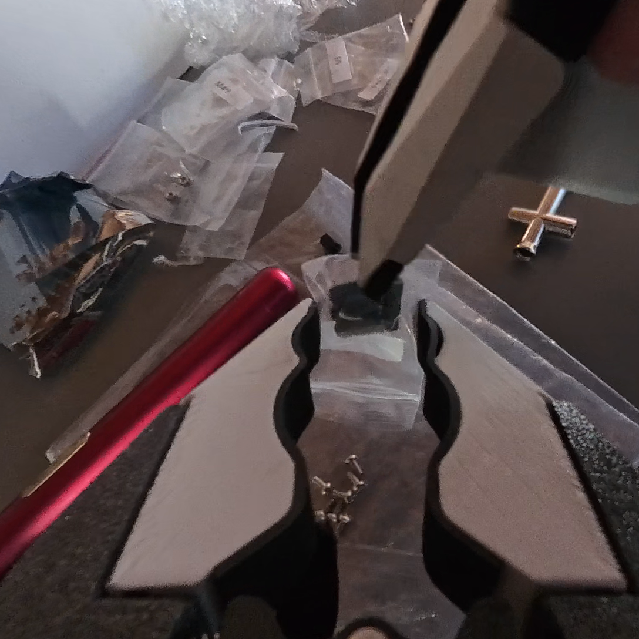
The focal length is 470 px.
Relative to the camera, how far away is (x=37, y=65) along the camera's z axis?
247 millimetres

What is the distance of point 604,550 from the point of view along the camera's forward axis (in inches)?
2.36

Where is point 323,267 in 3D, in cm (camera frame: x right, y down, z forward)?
(0.2, -1.4, 13.7)

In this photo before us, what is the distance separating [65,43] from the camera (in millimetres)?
251

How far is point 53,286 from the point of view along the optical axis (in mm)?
229

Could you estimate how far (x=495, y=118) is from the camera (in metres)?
0.082

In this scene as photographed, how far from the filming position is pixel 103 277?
230 mm

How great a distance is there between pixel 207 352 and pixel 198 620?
0.133 metres

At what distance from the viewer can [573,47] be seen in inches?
2.83

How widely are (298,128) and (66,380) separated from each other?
164 millimetres

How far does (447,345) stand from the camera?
0.109m

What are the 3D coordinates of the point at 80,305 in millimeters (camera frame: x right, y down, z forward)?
(-104, -4, 226)

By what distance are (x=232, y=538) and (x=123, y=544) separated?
15mm

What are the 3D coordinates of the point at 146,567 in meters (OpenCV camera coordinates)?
(-0.023, 0.034, 0.065)

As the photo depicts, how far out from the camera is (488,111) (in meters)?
0.081
